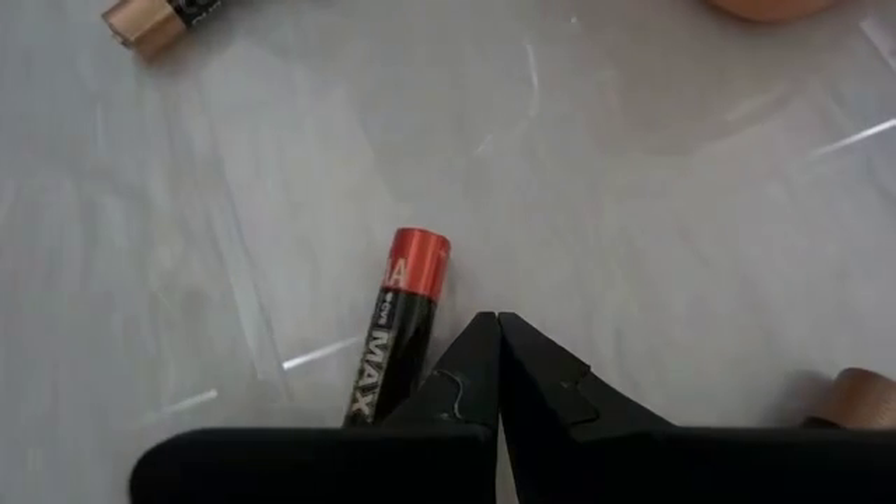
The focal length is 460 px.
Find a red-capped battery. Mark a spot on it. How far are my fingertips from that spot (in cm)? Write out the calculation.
Where the fingertips would meet: at (495, 333), depth: about 10.9 cm
Red-capped battery: at (399, 322), depth: about 10.2 cm
Ahead = object depth - fingertip depth = 10.2 - 10.9 = -0.7 cm
Right of the fingertips: about -2.2 cm
Down from the fingertips: about -0.4 cm
Straight-line distance = sqrt(ahead^2 + right^2 + down^2) = sqrt((-0.7)^2 + (-2.2)^2 + (-0.4)^2) = 2.3 cm
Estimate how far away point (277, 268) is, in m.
0.116
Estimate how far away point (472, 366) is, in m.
0.076
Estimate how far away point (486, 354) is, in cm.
8.1
